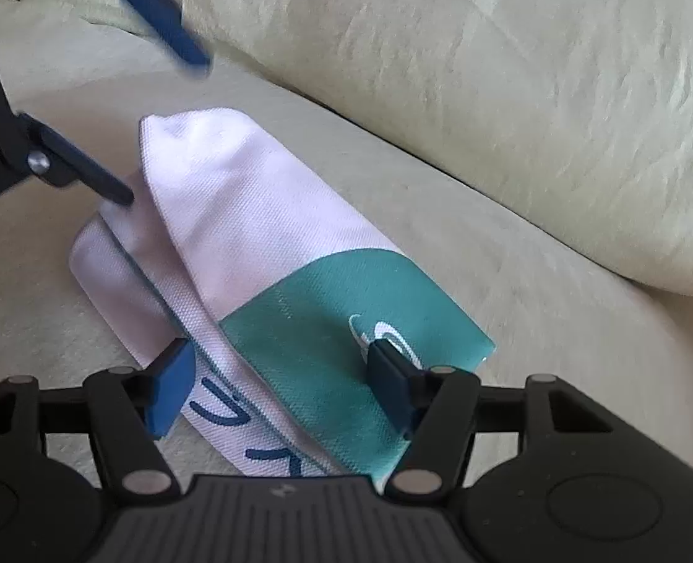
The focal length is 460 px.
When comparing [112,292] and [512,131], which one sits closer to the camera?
[112,292]

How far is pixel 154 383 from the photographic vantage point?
94mm

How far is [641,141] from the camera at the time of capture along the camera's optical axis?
38.4 cm

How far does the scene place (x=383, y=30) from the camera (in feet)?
1.46

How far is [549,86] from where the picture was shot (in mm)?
403

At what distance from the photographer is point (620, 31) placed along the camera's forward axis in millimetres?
349

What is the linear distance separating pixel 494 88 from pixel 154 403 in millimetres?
445

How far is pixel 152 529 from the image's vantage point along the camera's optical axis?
0.150 ft

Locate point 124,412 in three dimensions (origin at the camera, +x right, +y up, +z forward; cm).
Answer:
(-4.0, -2.5, 7.6)

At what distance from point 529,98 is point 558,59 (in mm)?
53

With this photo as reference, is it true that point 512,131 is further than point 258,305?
Yes

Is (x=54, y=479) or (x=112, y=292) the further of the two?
(x=112, y=292)

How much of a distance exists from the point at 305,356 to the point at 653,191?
0.44m

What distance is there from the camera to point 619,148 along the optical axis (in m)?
0.40

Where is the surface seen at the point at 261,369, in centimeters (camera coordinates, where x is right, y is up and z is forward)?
(-2.6, -2.7, 13.8)

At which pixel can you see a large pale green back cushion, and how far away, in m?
[478, 46], 0.413 m

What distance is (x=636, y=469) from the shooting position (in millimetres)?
57

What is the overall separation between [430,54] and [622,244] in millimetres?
288
